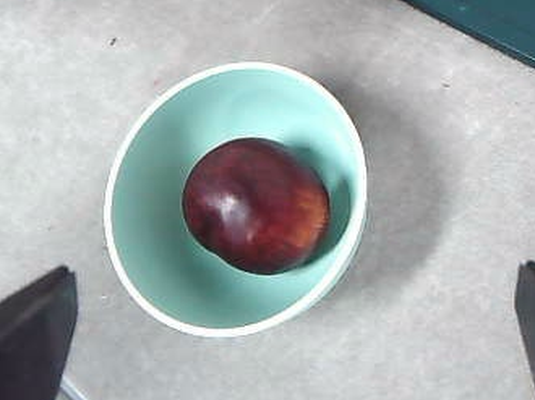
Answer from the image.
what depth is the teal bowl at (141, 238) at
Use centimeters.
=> roughly 33.7 centimeters
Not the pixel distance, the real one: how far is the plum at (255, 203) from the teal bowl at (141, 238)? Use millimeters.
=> roughly 66 millimeters
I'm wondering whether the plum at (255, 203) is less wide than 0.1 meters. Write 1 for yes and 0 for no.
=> 1
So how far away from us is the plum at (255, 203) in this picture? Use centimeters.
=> roughly 30.4 centimeters
